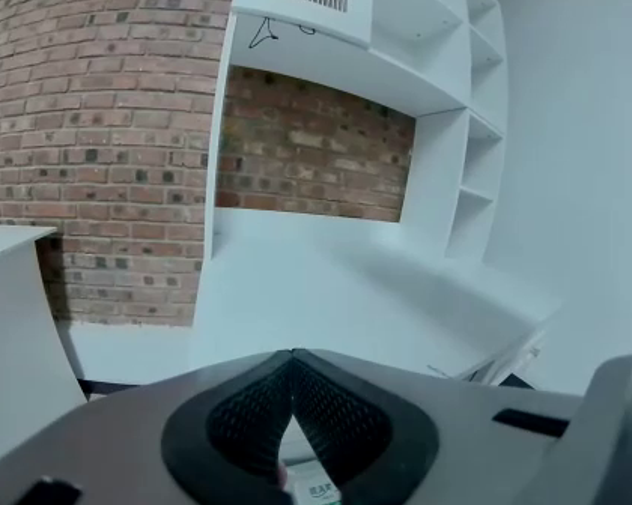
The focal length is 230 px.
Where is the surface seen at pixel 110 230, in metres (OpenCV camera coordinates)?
(-0.635, -0.065, 0.538)

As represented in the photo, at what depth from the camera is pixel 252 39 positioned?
374 millimetres

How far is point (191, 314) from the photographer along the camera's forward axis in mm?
741

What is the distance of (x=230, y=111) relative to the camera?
1.908ft

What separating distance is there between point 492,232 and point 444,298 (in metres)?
0.635

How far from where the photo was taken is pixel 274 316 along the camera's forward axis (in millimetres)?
281

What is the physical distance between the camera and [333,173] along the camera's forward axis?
784mm

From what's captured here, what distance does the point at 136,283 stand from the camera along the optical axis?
0.621 meters

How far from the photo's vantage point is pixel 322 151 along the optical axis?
74.1cm

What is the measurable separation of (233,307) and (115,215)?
0.593 metres

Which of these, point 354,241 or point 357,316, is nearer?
point 357,316

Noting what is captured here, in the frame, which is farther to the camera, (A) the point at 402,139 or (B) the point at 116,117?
(A) the point at 402,139

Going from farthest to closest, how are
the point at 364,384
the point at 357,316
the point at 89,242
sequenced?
1. the point at 89,242
2. the point at 357,316
3. the point at 364,384

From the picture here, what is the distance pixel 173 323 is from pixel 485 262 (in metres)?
1.233

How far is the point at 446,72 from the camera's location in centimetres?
59.9

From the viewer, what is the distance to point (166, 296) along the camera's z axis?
68.1 cm

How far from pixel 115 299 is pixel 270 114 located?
0.822m

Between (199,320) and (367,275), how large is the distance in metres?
0.352

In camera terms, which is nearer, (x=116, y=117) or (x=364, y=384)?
(x=364, y=384)

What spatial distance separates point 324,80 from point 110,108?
644 mm

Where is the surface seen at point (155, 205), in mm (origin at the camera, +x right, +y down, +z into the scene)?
(-485, -144, 580)

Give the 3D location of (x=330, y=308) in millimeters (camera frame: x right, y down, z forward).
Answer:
(21, 81, 323)

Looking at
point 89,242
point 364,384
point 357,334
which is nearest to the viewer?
point 364,384
